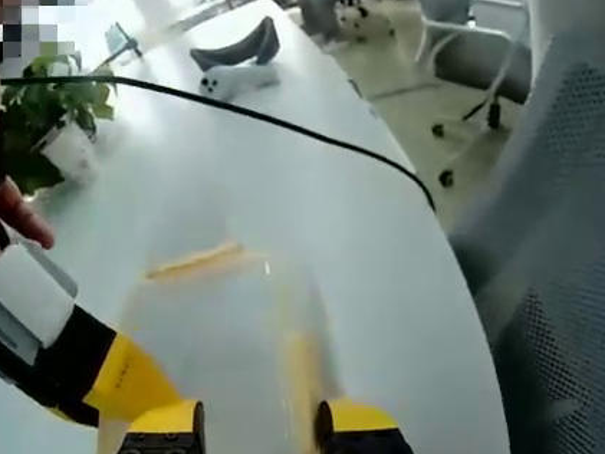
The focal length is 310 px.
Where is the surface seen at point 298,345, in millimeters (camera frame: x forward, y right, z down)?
(196, -2, 80)

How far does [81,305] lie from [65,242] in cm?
17.2

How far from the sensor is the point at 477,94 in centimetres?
149.3

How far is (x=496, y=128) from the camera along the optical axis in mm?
1285

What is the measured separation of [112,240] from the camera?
1.094 ft

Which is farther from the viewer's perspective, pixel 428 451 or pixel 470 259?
pixel 470 259

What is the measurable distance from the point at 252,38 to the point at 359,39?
7.872ft

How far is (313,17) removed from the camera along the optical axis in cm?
224.3

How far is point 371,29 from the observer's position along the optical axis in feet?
8.181

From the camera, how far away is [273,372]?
0.616 ft

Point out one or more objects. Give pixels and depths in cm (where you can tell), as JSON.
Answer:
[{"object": "white table", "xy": [364, 246], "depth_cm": 23.2}, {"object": "black cable", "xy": [263, 118]}, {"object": "grey mesh chair", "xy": [594, 276]}, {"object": "potted plant", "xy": [55, 118], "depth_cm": 40.9}, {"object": "clear container", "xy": [220, 335]}]

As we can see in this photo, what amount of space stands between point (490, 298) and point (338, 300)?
0.374 feet

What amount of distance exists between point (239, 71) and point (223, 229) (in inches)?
12.29

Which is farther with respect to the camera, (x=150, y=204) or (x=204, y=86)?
(x=204, y=86)

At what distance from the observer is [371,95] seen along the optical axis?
172.9 centimetres

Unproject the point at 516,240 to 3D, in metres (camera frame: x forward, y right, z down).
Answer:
(0.165, 0.143, 0.004)

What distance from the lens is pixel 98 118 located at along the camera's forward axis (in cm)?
51.7

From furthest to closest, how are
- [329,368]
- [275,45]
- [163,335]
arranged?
[275,45] → [163,335] → [329,368]
